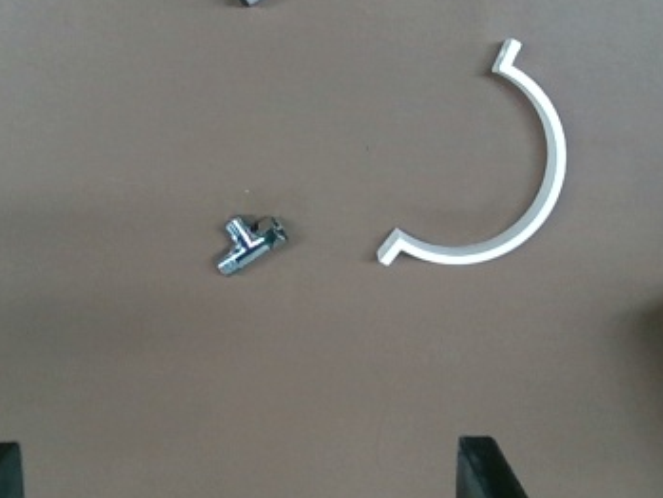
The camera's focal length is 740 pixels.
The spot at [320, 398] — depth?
Roughly 614 millimeters

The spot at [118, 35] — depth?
Roughly 542 millimeters

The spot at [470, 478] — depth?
Roughly 144 millimeters

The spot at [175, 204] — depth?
Roughly 574 millimeters

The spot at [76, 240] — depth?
Roughly 579 millimeters

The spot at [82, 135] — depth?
Roughly 560 millimeters

